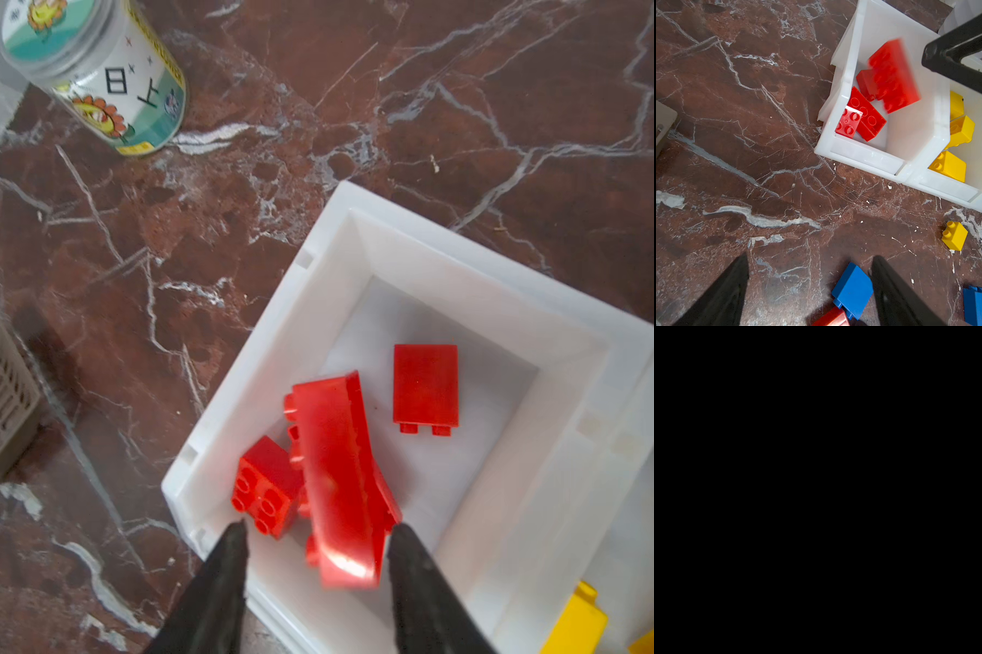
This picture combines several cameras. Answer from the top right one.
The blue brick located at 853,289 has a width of 37 millimeters.
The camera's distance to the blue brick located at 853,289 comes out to 197 millimeters.
